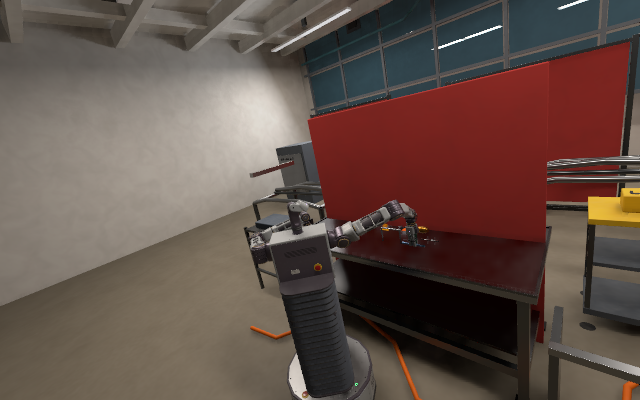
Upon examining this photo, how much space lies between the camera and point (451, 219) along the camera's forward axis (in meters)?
2.134

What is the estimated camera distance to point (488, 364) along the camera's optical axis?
1.666 m

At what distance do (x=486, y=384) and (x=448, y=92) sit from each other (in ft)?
6.458

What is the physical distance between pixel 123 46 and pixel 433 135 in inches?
261.08

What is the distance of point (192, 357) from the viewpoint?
8.406 ft

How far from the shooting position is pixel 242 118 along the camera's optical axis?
25.520 feet

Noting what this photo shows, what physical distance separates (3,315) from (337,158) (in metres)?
5.803

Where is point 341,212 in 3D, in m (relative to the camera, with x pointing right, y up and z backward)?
(0.231, -0.134, -2.909)

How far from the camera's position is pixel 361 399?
165.7 cm

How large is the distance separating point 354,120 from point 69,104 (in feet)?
19.191

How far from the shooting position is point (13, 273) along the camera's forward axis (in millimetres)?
4712

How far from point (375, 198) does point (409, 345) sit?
1.263 m

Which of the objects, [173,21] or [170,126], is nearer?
[173,21]

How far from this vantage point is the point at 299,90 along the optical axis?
9.299 metres

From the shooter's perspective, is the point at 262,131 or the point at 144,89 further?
the point at 262,131

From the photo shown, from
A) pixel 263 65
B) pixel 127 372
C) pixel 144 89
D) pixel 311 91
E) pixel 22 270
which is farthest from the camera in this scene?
pixel 311 91

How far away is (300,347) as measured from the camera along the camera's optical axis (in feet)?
5.163

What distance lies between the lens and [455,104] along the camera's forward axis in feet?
6.086

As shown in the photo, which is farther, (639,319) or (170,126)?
(170,126)

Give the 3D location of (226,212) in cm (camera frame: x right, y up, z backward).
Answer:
(-259.5, -34.7, -753.0)

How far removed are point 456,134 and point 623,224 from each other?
116.6 centimetres

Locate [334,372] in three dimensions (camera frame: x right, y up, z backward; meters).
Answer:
(0.087, -1.034, -1.626)

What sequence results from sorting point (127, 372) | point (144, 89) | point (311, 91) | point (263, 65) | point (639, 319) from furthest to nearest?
point (311, 91) → point (263, 65) → point (144, 89) → point (127, 372) → point (639, 319)
